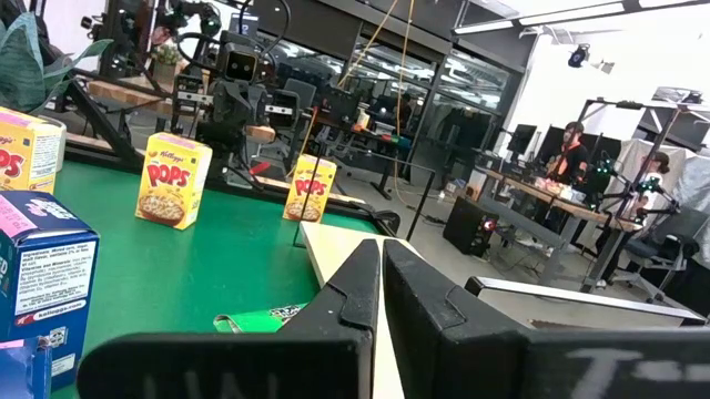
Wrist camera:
Depth of point column 508, row 190 from the viewer? Answer in metres. Answer in JSON.
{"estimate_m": 3.85}
Which is closer: point column 587, row 132, point column 379, row 96? Answer in JSON.
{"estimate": "point column 587, row 132"}
how much behind point column 668, row 112 is point column 646, row 41
Answer in metres. Answer in JSON.
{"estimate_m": 0.81}
From where the camera stands, is point column 346, row 203 or point column 444, row 242 closer? Answer in JSON.
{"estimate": "point column 346, row 203"}
Tell me how far it is between point column 587, row 132 and point column 444, row 242. Answer in metres. Answer in JSON.
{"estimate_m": 1.84}
